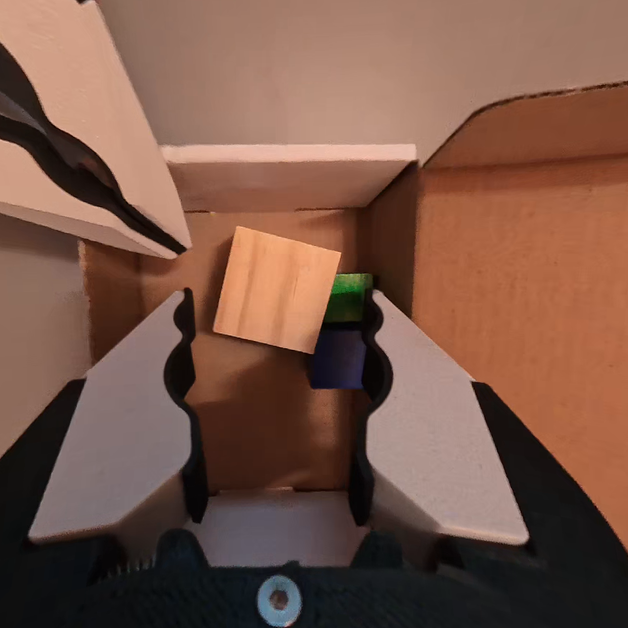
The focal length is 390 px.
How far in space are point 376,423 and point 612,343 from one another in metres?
0.086

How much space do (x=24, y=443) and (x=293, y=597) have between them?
0.057 metres

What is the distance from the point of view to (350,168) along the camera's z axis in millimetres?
131

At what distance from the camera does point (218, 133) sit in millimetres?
167

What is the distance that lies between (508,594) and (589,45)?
8.85 inches

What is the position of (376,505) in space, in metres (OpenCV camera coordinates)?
(0.011, 0.035, 0.072)

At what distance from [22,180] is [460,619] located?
12.3 centimetres

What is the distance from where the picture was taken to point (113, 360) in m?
0.091

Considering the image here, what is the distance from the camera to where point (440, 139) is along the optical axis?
7.27 inches

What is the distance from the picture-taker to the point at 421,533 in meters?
0.065

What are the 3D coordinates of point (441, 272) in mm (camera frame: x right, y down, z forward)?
(40, -13, 132)

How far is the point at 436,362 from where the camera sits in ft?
0.324

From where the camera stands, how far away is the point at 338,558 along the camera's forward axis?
15.5 centimetres

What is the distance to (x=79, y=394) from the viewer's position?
8.1 cm

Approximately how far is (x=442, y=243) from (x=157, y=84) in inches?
5.13

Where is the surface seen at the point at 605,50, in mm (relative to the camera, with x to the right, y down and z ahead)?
(126, -115, 191)

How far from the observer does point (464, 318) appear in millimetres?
133
